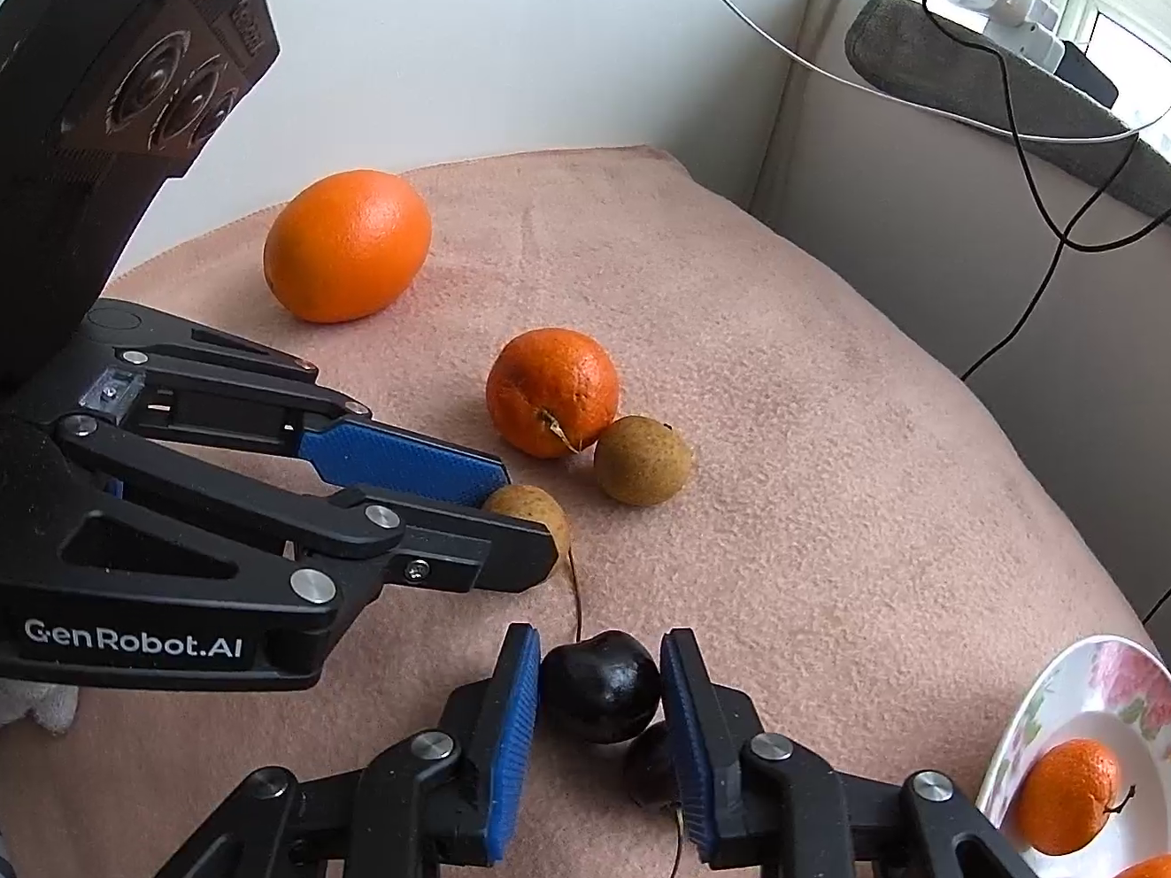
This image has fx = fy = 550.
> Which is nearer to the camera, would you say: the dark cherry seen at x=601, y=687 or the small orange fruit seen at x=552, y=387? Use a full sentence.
Weighing the dark cherry seen at x=601, y=687 against the small orange fruit seen at x=552, y=387 for camera distance, the nearer is the dark cherry.
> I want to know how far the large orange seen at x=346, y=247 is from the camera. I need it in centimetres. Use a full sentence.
From the viewpoint of this photo, the large orange seen at x=346, y=247 is 17.1cm away.
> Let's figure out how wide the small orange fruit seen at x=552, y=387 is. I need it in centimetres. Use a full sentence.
The width of the small orange fruit seen at x=552, y=387 is 4.1cm.
